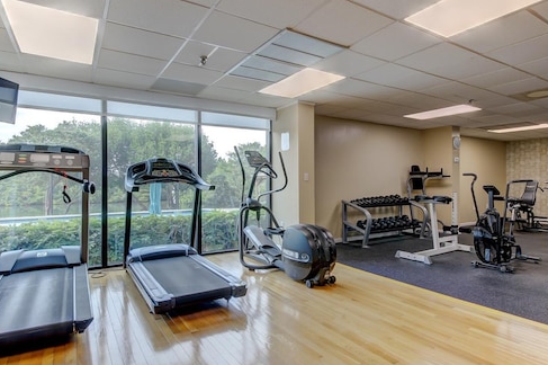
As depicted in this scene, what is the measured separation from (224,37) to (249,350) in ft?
9.28

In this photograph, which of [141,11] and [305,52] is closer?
[141,11]

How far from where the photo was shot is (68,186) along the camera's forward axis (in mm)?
5168

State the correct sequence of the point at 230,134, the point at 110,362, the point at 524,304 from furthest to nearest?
the point at 230,134
the point at 524,304
the point at 110,362

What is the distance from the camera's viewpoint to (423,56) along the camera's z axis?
3.69 meters

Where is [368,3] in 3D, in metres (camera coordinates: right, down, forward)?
(0.76, -1.42, 2.63)

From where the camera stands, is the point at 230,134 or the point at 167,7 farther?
the point at 230,134

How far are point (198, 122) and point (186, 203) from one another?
1404 mm

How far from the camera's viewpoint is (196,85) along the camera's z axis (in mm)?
5058

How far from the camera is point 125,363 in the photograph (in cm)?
246

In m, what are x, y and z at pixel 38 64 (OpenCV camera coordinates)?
(-2.79, -1.41, 4.25)

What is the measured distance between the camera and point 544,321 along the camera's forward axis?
289 cm

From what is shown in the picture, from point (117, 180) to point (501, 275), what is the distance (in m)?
5.66

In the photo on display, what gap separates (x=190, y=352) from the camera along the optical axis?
2592mm

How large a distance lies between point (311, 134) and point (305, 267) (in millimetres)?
2757

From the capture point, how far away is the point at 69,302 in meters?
3.11

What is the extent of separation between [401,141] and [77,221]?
7.02m

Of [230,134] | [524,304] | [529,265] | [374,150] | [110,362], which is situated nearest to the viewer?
[110,362]

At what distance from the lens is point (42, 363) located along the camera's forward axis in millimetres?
2527

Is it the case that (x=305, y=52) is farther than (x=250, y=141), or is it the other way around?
(x=250, y=141)

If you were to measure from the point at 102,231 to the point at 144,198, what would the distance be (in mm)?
738

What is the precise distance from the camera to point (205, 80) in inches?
190

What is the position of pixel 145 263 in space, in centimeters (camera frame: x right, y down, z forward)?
(-159, 100, 438)
